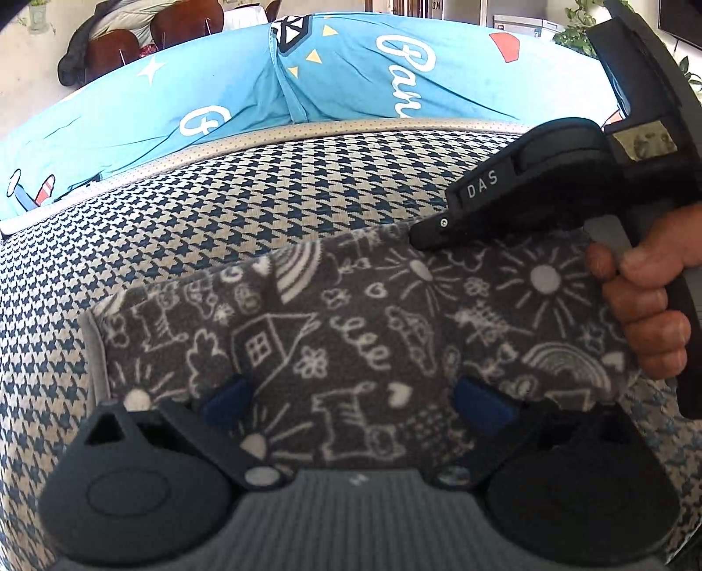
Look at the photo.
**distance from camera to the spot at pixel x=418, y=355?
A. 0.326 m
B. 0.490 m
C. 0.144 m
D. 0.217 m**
C.

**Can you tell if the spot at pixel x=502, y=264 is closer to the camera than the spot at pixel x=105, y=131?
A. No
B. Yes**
B.

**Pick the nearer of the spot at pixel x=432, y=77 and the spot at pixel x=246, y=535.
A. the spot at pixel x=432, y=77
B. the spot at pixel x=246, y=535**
B.

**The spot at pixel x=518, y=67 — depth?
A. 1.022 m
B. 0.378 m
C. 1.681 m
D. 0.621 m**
B.

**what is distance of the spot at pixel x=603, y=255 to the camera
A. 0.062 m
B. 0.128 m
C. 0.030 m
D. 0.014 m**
B.

